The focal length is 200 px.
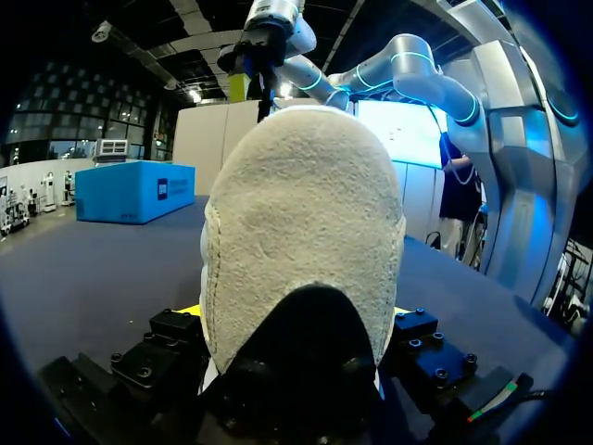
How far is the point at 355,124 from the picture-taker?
6.1 cm

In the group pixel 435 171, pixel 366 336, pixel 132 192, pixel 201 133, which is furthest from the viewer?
pixel 201 133

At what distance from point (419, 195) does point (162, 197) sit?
2667mm

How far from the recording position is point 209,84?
167.37 inches

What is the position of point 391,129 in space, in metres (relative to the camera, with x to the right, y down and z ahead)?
(0.968, -0.979, 1.615)

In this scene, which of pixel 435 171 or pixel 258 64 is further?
pixel 435 171

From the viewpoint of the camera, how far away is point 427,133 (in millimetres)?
1409

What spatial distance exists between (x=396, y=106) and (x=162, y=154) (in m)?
6.051

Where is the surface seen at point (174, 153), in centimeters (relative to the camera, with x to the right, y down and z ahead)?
(-168.9, -103.5, 224.1)

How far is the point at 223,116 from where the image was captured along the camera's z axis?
7.038 feet

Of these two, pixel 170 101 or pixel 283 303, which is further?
pixel 170 101

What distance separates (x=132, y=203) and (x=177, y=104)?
6.458 metres

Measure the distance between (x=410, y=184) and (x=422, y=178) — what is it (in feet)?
0.646

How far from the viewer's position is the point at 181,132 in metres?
2.175

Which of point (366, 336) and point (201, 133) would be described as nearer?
point (366, 336)

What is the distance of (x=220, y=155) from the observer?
227.2 centimetres

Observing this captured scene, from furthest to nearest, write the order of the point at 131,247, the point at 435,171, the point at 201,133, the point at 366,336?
1. the point at 201,133
2. the point at 435,171
3. the point at 131,247
4. the point at 366,336

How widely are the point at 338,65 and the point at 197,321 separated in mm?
5902

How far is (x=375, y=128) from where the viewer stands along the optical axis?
170.7 cm

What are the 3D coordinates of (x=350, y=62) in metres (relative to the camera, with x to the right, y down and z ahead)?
(1.417, -4.171, 3.511)

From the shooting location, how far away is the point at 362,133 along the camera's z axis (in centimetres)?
6.1

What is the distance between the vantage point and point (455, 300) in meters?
0.156

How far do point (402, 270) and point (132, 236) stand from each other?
0.447m
